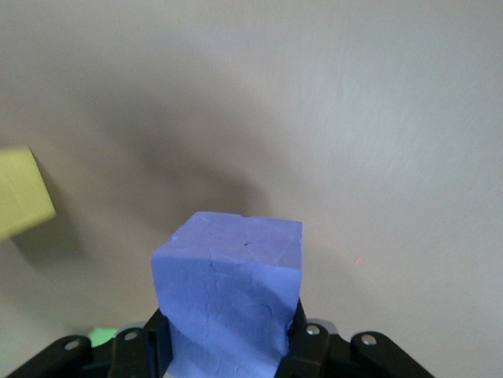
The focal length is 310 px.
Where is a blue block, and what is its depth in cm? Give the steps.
Pixel: (228, 271)
Edges: (156, 294), (298, 296)
Size in the image = sqrt((298 - 156)**2 + (296 - 294)**2) = 142 px
Actual size ~ 5.8 cm
Depth = focal length * actual size / size in the image = 310 * 5.8 / 142 = 12.7 cm
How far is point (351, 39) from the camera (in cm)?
21.1
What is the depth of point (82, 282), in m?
0.28
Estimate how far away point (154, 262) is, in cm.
12.2
